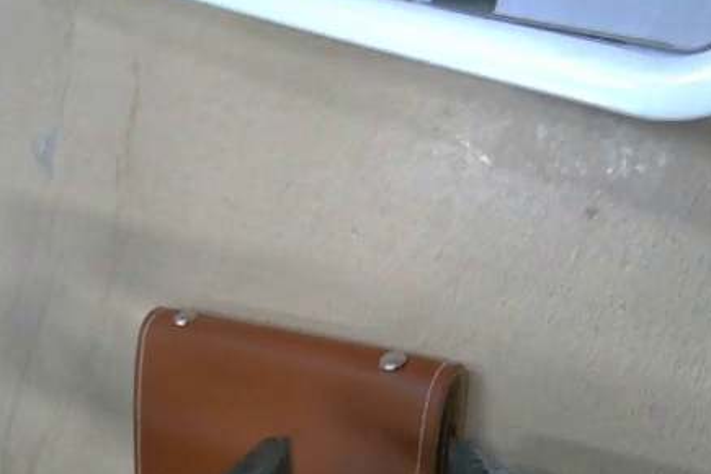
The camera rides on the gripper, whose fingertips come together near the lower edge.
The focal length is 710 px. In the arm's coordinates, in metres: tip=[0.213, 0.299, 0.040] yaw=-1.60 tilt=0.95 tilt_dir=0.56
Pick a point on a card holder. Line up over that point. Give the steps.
Card holder: at (241, 381)
Where the gripper would land: (419, 443)
Error right in the picture ≈ -0.057 m
Error up in the picture ≈ 0.009 m
Picture right, in the arm's axes = (cos(yaw), sin(yaw)) = (cos(-1.60), sin(-1.60)) = (-0.029, -1.000)
Picture up, in the arm's axes = (-sin(yaw), cos(yaw)) = (1.000, -0.029)
Move = error right × picture right + error up × picture up = -0.057 × (-0.029, -1.000) + 0.009 × (1.000, -0.029) = (0.011, 0.057) m
Goal = tip + move = (0.213, 0.299) + (0.011, 0.057) = (0.224, 0.356) m
Distance to move = √(0.011² + 0.057²) = 0.058 m
Lined up before moving (within 0.02 m)? 0.058 ≥ 0.02, so no
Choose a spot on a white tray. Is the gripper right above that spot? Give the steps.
White tray: at (641, 82)
Where the gripper would land: (419, 443)
Error right in the picture ≈ 0.058 m
Error up in the picture ≈ 0.065 m
Picture right, in the arm's axes = (cos(yaw), sin(yaw)) = (cos(-1.60), sin(-1.60)) = (-0.029, -1.000)
Picture up, in the arm's axes = (-sin(yaw), cos(yaw)) = (1.000, -0.029)
Move = error right × picture right + error up × picture up = 0.058 × (-0.029, -1.000) + 0.065 × (1.000, -0.029) = (0.063, -0.060) m
Goal = tip + move = (0.213, 0.299) + (0.063, -0.060) = (0.276, 0.239) m
Distance to move = √(0.063² + (-0.060)²) = 0.087 m
Lined up (within 0.02 m)? 0.087 ≥ 0.02, so no
